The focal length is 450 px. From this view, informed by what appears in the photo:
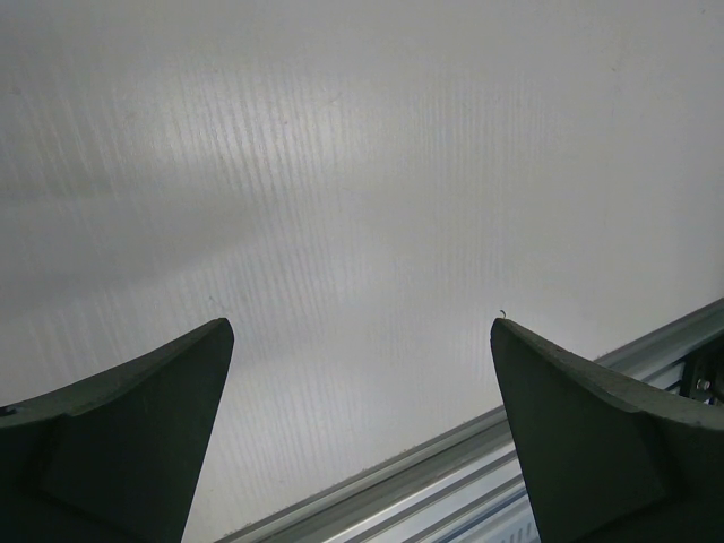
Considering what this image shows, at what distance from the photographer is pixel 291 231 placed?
209 millimetres

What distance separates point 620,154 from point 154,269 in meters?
0.308

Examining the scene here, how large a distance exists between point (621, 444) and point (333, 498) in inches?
9.45

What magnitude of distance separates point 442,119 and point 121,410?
0.669 feet

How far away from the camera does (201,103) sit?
0.177 meters

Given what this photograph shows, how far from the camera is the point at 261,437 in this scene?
237mm

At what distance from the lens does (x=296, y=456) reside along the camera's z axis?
251mm

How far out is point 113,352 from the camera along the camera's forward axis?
0.190m

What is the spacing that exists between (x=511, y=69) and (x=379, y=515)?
293 mm

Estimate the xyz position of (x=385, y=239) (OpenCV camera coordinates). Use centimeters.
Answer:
(2.0, -2.4, 23.4)

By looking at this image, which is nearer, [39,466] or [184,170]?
[39,466]

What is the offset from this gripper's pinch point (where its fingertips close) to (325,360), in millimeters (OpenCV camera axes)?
(-11, 25, 90)

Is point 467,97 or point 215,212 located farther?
point 467,97

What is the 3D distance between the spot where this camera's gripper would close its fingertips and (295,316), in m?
0.078

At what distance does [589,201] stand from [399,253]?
15.8cm

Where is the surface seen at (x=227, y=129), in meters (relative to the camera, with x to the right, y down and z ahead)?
(-0.050, -0.065, 0.184)

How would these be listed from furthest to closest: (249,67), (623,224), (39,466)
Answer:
1. (623,224)
2. (249,67)
3. (39,466)

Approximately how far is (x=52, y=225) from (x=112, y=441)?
121 millimetres

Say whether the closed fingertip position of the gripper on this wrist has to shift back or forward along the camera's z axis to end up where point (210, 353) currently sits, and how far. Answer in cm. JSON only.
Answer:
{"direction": "back", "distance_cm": 1.9}

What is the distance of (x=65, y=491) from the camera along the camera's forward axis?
2.72 inches

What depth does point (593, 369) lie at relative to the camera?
9.4 cm

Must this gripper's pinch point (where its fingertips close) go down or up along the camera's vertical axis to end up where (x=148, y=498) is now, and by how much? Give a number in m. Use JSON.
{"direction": "down", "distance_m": 0.029}

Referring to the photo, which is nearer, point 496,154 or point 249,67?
point 249,67

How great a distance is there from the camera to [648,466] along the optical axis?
0.212ft

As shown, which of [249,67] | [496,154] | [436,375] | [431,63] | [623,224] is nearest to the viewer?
[249,67]

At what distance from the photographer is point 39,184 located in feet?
0.529

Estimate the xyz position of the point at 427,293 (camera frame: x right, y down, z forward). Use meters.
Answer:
(0.047, 0.006, 0.258)
